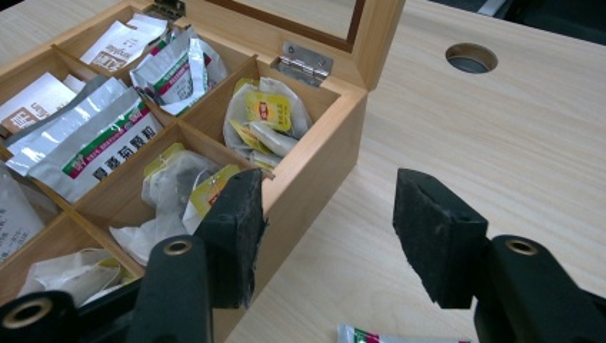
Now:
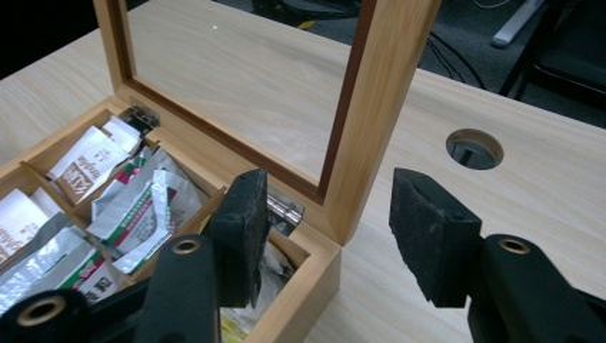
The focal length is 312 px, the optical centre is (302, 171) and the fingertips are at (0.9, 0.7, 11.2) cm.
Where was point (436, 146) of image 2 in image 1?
[437, 56]
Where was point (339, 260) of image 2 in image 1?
[364, 107]
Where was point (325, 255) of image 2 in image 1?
[353, 96]
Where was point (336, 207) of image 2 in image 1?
[363, 53]
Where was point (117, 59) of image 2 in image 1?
out of view
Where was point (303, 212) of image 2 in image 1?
[332, 65]
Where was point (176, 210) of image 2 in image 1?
[210, 79]
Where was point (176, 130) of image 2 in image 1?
[203, 16]
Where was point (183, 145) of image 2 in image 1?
[211, 28]
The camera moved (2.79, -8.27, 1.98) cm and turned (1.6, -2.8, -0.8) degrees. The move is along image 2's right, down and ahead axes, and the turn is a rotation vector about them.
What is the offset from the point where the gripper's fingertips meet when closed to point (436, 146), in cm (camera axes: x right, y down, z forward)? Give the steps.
Same point in image 1: (437, 56)
Lens distortion: small
Without the rotation = (437, 56) rotated by (-1.6, 2.8, 0.8) degrees = (456, 65)
Parallax in y = 65 − 146 = -81 px
Pixels from centre = 65 − 171 = -106 px
Depth = (focal length × move down − pixels from centre × move ahead) ÷ parallax = (312 × (-8.27) − (-106) × 1.98) ÷ (-81) = (-2580.24 − (-209.88)) ÷ (-81) = -2370.36 ÷ (-81) = 29.3 cm
Right of the camera = (x − centre x) × depth ÷ focal length = (436 − 302) × 29.3 ÷ 312 = 12.6 cm
Down from the camera = (y − centre y) × depth ÷ focal length = (146 − 171) × 29.3 ÷ 312 = -2.3 cm
Offset = (right, down, depth) − fingertips = (12.6, -2.3, 29.3) − (0.9, 0.7, 11.2) = (11.7, -3.0, 18.1) cm
Between the fingers? no
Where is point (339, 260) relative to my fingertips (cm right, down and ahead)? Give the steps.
Same point in image 1: (364, 107)
Lens distortion: small
Without the rotation = (364, 107) rotated by (-1.6, 2.8, 0.8) degrees = (380, 116)
Parallax in y = 116 − 260 = -144 px
Pixels from centre = 116 − 171 = -55 px
Depth = (focal length × move down − pixels from centre × move ahead) ÷ parallax = (312 × (-8.27) − (-55) × 1.98) ÷ (-144) = (-2580.24 − (-108.9)) ÷ (-144) = -2471.34 ÷ (-144) = 17.2 cm
Right of the camera = (x − centre x) × depth ÷ focal length = (339 − 302) × 17.2 ÷ 312 = 2.0 cm
Down from the camera = (y − centre y) × depth ÷ focal length = (260 − 171) × 17.2 ÷ 312 = 4.9 cm
Offset = (right, down, depth) − fingertips = (2.0, 4.9, 17.2) − (0.9, 0.7, 11.2) = (1.1, 4.2, 6.0) cm
Between the fingers? no
